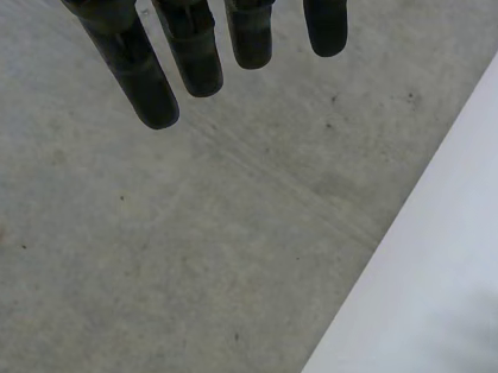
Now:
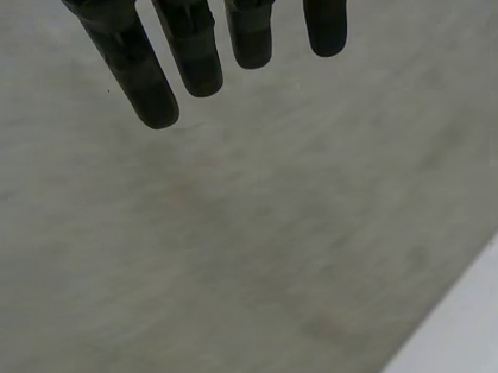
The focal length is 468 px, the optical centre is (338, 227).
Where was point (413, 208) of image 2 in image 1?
[400, 52]
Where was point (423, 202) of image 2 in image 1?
[410, 44]
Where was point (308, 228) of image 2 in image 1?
[298, 91]
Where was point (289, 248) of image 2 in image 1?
[284, 115]
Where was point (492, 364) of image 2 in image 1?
[494, 171]
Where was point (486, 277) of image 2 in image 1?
[483, 104]
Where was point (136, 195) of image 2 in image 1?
[122, 89]
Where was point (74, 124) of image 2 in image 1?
[39, 28]
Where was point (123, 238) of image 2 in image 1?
[121, 134]
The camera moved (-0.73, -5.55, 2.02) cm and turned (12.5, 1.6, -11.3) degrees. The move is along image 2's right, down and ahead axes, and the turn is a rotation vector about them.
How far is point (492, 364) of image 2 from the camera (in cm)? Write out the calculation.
Match in image 1: (494, 171)
Lens distortion: small
Corrected for the turn = (494, 171) rotated by (-12.5, -1.6, 11.3) degrees = (478, 303)
Disparity in y = 303 - 364 = -61 px
Pixels from centre = 303 - 227 = 76 px
Depth = (focal length * move down - pixels from centre * move ahead) / disparity = (468 * (-5.55) - 76 * 2.02) / (-61) = (-2597.4 - 153.52) / (-61) = -2750.92 / (-61) = 45.1 cm
